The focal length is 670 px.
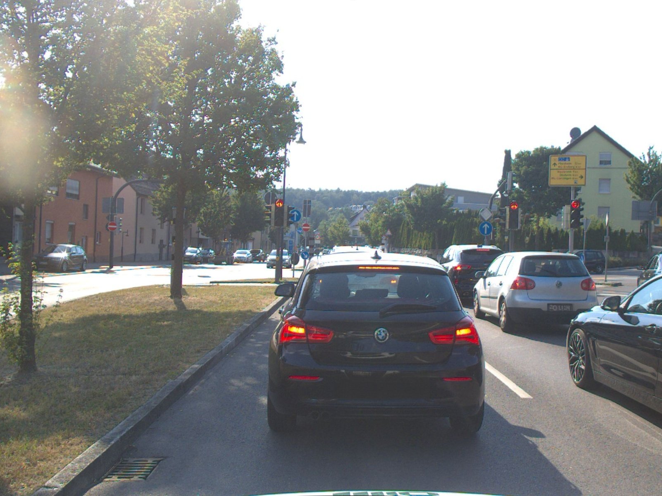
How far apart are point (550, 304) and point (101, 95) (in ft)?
28.2

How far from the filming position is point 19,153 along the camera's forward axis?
691cm

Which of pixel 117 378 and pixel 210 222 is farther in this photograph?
pixel 210 222

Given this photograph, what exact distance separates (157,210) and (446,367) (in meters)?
65.1

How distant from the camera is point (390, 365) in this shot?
4.80 m

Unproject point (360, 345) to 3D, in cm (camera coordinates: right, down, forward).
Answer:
(21, 68, 483)

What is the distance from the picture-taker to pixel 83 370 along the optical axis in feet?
24.4

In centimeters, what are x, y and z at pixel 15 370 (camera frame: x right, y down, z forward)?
(-347, 129, 746)

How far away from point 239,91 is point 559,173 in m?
17.6

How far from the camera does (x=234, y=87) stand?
1496 centimetres

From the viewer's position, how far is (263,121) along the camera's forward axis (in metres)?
16.2

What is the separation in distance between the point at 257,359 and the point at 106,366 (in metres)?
2.15

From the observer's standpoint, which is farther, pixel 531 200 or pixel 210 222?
pixel 210 222

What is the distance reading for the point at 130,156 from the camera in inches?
601

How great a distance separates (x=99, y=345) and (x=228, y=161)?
7.49 meters

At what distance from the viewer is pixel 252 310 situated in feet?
47.8

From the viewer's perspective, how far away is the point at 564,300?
1178cm

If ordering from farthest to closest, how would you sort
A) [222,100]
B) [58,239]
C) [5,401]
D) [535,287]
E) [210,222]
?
[210,222] → [58,239] → [222,100] → [535,287] → [5,401]

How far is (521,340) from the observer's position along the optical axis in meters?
11.2

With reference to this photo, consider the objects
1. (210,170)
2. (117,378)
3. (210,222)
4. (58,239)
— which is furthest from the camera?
(210,222)

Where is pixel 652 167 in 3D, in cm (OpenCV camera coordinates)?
(2774, -661, 5679)

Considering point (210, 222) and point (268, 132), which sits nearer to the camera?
point (268, 132)

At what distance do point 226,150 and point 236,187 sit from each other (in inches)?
41.8
